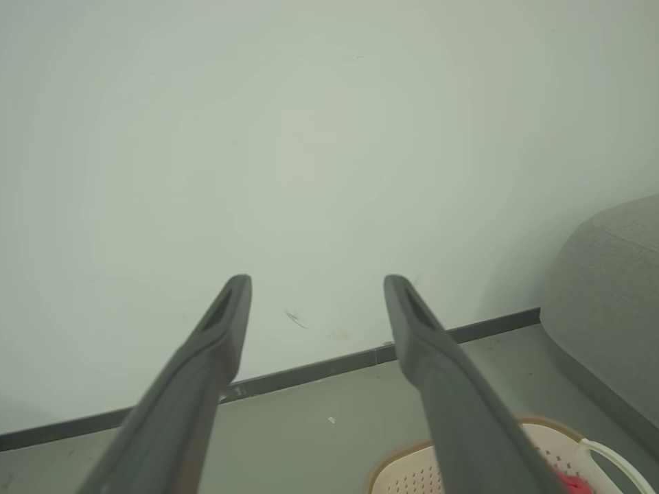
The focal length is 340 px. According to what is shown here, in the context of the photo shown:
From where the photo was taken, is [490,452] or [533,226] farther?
[533,226]

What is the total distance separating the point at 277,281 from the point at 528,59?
561 mm

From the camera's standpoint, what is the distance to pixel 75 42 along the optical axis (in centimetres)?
41.0

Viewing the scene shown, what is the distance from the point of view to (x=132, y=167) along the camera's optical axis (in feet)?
1.601

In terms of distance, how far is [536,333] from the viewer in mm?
753

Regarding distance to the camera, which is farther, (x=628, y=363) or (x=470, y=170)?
(x=470, y=170)

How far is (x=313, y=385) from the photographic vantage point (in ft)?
2.279

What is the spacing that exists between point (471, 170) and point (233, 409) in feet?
2.094

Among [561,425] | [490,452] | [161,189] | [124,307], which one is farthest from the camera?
[124,307]

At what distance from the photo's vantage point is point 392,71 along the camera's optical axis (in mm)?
498

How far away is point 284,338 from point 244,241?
0.224m

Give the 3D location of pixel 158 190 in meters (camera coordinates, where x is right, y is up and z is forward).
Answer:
(-0.266, 0.087, 0.508)

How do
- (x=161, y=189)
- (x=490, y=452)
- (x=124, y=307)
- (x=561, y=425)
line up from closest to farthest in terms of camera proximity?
(x=490, y=452)
(x=561, y=425)
(x=161, y=189)
(x=124, y=307)

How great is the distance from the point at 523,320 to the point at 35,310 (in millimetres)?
973

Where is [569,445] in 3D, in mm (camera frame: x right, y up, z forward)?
(292, -243, 403)

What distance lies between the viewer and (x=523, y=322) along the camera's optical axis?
0.771 m

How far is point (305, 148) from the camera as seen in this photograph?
52.4cm

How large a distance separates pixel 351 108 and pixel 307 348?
1.531 feet

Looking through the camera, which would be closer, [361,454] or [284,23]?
[284,23]

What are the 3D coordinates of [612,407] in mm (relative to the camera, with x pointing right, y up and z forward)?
(441, -250, 513)

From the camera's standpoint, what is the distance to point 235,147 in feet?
1.654

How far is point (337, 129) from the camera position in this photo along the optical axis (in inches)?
20.46

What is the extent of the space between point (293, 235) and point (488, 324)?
1.619 feet
